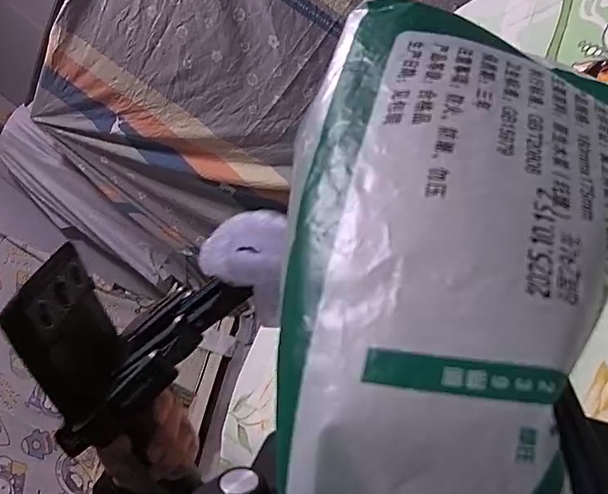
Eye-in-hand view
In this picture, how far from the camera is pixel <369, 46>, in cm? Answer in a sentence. It's about 11 centimetres away.
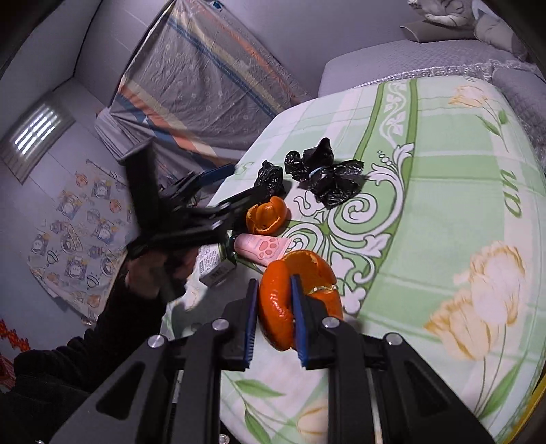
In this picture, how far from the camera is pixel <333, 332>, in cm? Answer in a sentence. It's about 7 centimetres away.
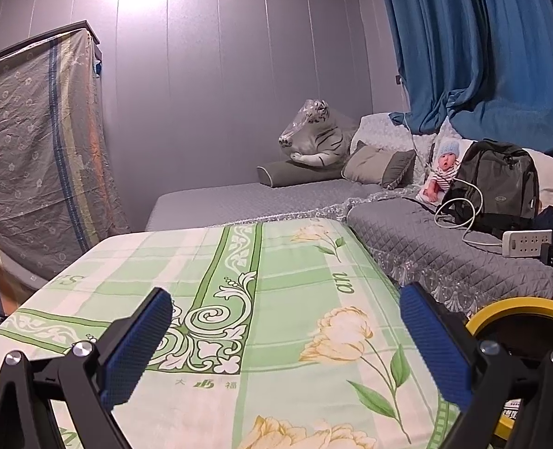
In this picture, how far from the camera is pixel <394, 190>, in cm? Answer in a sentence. It's about 154 centimetres away.
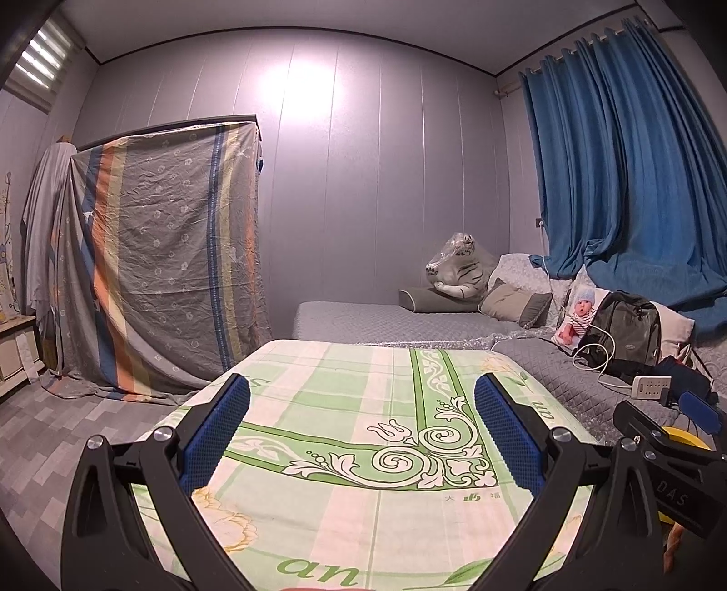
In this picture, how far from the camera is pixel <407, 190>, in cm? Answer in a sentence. It's about 214 centimetres away.
